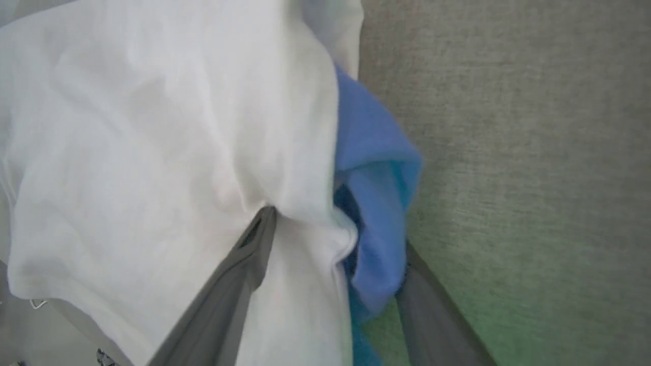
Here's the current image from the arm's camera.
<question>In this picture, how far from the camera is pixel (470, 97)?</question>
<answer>It's about 8.7cm away.</answer>
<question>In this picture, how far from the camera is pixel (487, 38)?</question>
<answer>It's about 8.7cm away.</answer>
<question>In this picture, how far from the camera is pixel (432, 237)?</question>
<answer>It's about 8.8cm away.</answer>
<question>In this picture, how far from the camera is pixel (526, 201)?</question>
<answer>It's about 7.8cm away.</answer>
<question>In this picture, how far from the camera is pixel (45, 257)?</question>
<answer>It's about 16.8cm away.</answer>
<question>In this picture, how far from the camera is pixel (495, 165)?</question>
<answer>It's about 8.2cm away.</answer>
